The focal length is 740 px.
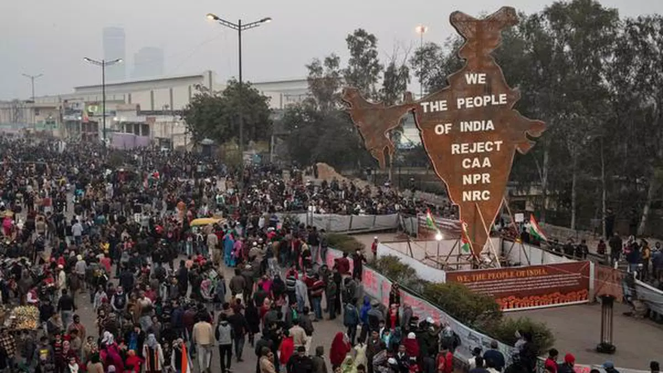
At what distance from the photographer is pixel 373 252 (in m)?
22.5

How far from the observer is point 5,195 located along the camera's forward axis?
32219 mm

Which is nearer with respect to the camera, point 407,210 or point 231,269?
point 231,269

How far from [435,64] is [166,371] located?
30855 mm

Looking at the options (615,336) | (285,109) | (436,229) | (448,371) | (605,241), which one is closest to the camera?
(448,371)

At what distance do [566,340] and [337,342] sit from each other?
6231 millimetres

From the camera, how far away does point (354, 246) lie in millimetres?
22766

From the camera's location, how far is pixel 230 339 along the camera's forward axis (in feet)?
43.5

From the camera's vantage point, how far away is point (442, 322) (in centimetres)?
1429

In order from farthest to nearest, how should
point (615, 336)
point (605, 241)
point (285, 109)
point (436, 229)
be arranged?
1. point (285, 109)
2. point (605, 241)
3. point (436, 229)
4. point (615, 336)

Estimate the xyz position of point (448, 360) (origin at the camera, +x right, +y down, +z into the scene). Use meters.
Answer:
(1.80, 2.67, 11.35)

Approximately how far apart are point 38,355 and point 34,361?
0.37 m

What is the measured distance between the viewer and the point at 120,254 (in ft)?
67.2

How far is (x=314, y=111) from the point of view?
5125 cm

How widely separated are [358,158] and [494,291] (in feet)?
107

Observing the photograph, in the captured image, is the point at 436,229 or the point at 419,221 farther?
the point at 419,221

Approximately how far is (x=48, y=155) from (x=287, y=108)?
17.6 metres

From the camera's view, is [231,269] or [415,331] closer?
[415,331]

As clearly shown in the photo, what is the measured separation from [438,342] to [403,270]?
575 cm

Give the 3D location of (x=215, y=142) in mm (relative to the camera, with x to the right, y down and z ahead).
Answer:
(-9109, -3419, 57875)

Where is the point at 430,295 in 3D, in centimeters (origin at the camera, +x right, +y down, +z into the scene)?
(210, 232, 1575)

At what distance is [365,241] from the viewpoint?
2805 centimetres

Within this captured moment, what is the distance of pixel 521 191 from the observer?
39.0 metres
